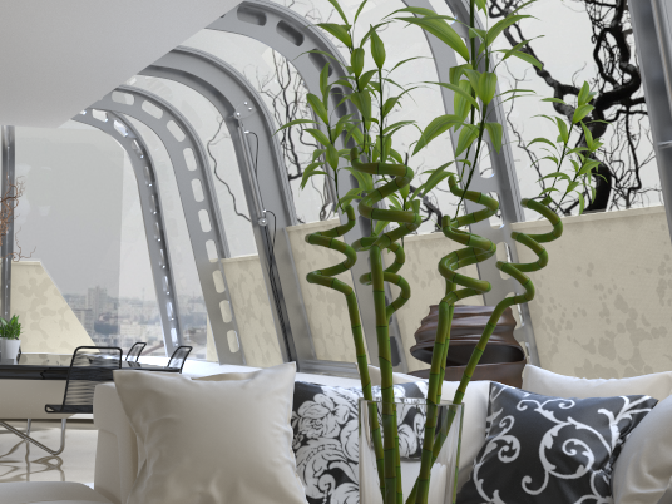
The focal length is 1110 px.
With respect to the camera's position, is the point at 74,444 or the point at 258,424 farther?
the point at 74,444

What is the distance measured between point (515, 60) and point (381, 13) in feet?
3.76

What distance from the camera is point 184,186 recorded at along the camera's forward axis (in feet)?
34.4

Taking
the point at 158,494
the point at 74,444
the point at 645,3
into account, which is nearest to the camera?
the point at 158,494

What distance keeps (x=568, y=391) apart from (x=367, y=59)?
3911mm

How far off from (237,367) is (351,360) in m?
1.83

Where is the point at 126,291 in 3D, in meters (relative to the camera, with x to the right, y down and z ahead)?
(-2.32, 0.43, 12.20)

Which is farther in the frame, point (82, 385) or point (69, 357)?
point (69, 357)

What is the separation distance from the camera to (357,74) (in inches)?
80.2

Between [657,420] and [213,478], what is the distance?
1374 millimetres

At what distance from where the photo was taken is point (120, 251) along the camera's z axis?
1209cm

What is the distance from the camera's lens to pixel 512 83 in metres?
6.30

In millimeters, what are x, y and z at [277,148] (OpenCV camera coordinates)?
(-477, -835, 9105)

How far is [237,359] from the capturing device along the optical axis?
34.9ft

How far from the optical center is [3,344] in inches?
349

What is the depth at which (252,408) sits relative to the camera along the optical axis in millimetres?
3440

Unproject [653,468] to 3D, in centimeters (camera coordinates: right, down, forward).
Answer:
(95, 65, 334)

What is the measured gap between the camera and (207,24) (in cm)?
681

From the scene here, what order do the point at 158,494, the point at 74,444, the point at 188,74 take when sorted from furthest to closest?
1. the point at 74,444
2. the point at 188,74
3. the point at 158,494

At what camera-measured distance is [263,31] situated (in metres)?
7.56

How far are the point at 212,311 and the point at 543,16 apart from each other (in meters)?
5.43

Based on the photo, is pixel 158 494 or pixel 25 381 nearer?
pixel 158 494

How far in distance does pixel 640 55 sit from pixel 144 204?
760 cm
